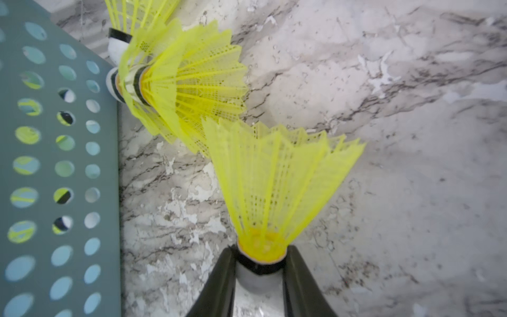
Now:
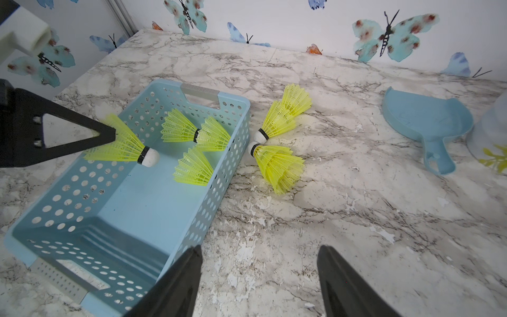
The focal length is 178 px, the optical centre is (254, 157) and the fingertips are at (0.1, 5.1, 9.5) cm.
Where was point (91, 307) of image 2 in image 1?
out of view
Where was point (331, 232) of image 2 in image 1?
[366, 159]
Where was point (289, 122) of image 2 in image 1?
out of view
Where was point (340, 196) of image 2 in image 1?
[350, 72]
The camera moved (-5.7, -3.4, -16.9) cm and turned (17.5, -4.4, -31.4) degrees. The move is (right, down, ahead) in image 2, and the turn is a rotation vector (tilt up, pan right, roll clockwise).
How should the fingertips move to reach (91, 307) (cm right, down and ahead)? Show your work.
In image 1: out of view, so can't triangulate
Depth ≈ 16.8 cm
Right of the camera ≈ -15.5 cm
Down from the camera ≈ 13.2 cm
Offset = (right, down, depth) - fingertips = (-15.5, 13.2, 16.8) - (0.1, 5.1, 9.5) = (-15.6, 8.1, 7.3) cm
Between the fingers? no
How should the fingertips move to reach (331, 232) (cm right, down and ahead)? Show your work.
In image 1: (366, 159)
Lens distortion: small, but non-square pixels can throw off triangulation
Depth ≈ 26.2 cm
Right of the camera ≈ 11.4 cm
Down from the camera ≈ 10.3 cm
Offset = (right, down, depth) - fingertips = (11.4, 10.3, 26.2) - (0.1, 5.1, 9.5) = (11.3, 5.2, 16.7) cm
Between the fingers? no
